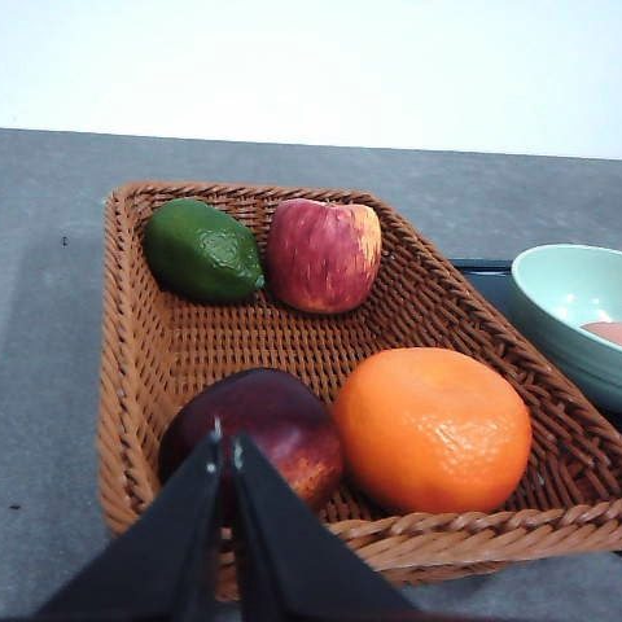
(1) If a marble started at the green lime-shaped fruit located at x=202, y=253 and rolled straight toward the right edge of the photo, would it cross the photo's centre line?
Solution: yes
(2) Which side of the dark red apple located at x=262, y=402, right or left, should a spoon go if it must sit between the dark red apple and the large orange located at x=436, y=428 in the picture?
Solution: right
(3) Between saying the large orange located at x=436, y=428 is on the photo's right and saying it is on the photo's left, which is accurate, the second or the first?
Solution: the first
(4) If the image is revealed gradually from the bottom up, which of the green lime-shaped fruit located at x=202, y=253 or the dark red apple appears first?
Solution: the dark red apple
(5) If y increases upward from the bottom of the image, is the y of the green lime-shaped fruit located at x=202, y=253 minus the y of the large orange located at x=436, y=428 positive or negative?
Solution: positive
(6) If the two were slid sideways, each keeping its distance from the camera, until they overlapped in the picture, which of the green lime-shaped fruit located at x=202, y=253 or the large orange located at x=436, y=428 would be on top?
Solution: the large orange
